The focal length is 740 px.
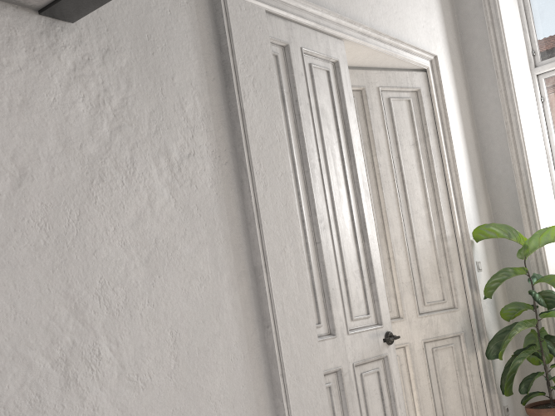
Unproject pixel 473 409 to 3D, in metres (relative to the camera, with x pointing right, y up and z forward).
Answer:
(1.37, -1.41, 5.02)

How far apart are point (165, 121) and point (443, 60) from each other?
3.12 meters

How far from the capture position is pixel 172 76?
3284 millimetres

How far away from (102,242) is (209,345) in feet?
2.17

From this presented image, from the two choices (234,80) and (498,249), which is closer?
(234,80)

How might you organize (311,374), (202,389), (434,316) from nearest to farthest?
(202,389) < (311,374) < (434,316)

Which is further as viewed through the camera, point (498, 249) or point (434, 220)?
point (498, 249)

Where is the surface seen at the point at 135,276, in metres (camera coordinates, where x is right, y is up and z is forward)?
(-0.55, -0.27, 2.87)

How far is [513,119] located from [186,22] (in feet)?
10.5

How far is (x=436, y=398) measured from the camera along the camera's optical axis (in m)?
4.90

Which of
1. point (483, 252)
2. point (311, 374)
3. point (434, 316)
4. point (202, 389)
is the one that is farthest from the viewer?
point (483, 252)

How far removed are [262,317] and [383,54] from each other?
7.63 ft

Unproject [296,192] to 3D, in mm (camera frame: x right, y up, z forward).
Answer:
(99, 82, 3889)

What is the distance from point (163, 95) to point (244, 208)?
2.11 ft

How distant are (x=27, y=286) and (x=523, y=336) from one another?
13.9 feet

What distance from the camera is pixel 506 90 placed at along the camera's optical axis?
5.77 meters

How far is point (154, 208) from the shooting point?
3.03 metres

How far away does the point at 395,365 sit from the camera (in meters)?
4.27

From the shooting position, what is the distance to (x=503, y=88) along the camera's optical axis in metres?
5.77

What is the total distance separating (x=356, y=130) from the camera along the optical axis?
4.47 metres

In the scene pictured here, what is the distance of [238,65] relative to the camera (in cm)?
367

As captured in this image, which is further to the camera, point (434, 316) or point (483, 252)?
point (483, 252)

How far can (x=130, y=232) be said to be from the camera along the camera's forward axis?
2901 mm
